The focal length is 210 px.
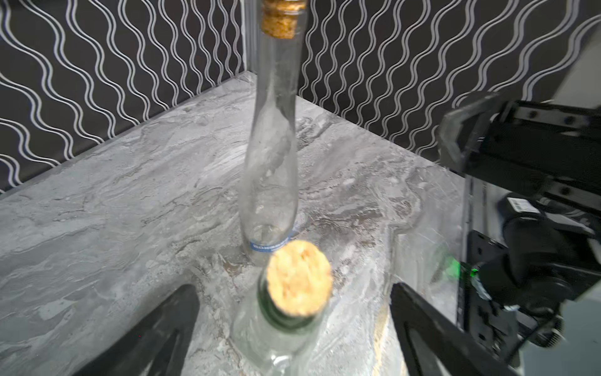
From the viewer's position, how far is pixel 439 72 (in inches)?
18.74

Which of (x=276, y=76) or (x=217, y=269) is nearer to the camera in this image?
(x=276, y=76)

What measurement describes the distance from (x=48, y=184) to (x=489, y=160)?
63.8 centimetres

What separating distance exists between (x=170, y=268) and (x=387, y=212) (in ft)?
1.33

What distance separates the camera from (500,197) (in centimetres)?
50.6

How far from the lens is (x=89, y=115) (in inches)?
17.09

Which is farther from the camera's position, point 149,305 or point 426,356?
point 149,305

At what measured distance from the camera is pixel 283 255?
0.242 ft

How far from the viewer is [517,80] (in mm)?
412

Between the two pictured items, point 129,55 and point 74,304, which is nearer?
point 74,304

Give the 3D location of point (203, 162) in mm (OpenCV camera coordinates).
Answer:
(-199, -31, 453)

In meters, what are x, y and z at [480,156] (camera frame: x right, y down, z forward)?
(0.165, -0.018, 0.188)

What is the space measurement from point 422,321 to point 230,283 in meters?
0.30

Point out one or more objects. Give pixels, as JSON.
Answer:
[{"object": "short bottle", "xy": [276, 335]}, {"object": "blue band", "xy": [270, 248]}]

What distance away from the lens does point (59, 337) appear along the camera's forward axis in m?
0.26

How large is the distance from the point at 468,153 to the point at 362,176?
11.82 inches

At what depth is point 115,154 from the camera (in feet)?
1.42

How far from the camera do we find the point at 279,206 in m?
0.23
